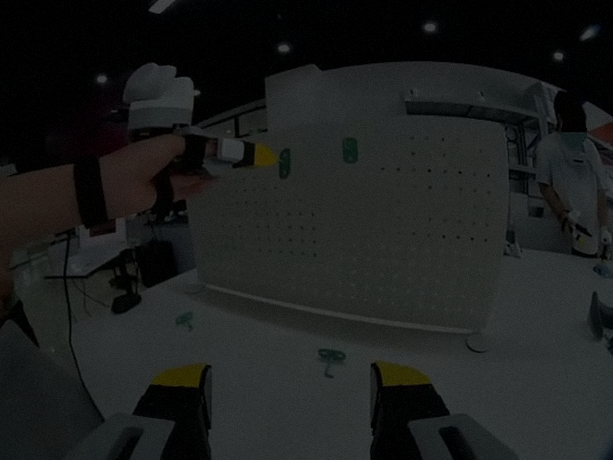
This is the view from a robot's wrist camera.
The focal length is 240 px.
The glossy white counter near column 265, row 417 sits 220 mm from the camera.
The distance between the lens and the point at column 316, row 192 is 428 mm.
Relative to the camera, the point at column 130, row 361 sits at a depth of 292 mm.
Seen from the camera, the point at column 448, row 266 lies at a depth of 347 mm.
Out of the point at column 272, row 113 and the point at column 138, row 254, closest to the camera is the point at column 138, row 254.
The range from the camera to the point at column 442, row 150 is 318 mm.
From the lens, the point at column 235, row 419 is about 213 mm away.
